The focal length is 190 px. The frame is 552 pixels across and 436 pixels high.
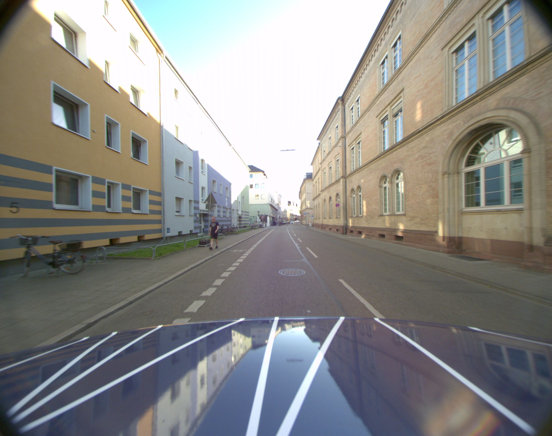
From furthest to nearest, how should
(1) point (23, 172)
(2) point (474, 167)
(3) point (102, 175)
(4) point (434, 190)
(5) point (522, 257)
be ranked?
1. (4) point (434, 190)
2. (3) point (102, 175)
3. (2) point (474, 167)
4. (5) point (522, 257)
5. (1) point (23, 172)

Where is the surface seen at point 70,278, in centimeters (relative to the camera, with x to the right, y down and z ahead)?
(-582, 164, 547)

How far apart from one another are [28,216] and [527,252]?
47.1ft

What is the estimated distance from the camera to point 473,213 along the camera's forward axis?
749cm

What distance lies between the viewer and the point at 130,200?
9609mm

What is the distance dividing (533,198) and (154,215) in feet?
51.1

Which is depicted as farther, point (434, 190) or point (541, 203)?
point (434, 190)

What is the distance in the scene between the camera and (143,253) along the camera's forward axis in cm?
897

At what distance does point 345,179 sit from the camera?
65.1ft

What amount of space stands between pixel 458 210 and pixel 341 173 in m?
12.9

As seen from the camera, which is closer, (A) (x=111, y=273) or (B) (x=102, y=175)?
(A) (x=111, y=273)

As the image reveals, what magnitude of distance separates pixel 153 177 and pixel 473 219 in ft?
51.2

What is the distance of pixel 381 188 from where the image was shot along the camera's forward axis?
1338 centimetres

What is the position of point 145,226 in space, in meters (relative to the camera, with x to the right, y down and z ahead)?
(-7.22, 0.35, 10.64)

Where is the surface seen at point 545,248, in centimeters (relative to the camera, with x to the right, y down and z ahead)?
(710, 76, 514)

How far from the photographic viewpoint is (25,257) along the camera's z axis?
16.6 ft

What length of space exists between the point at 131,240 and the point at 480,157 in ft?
50.3

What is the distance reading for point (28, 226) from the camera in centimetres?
562

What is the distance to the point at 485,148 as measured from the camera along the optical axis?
7067 mm

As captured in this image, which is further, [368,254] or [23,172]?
[368,254]

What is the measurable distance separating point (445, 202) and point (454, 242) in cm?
167

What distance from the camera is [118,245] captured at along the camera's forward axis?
8.85 m

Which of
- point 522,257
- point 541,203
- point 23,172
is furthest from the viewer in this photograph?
point 522,257
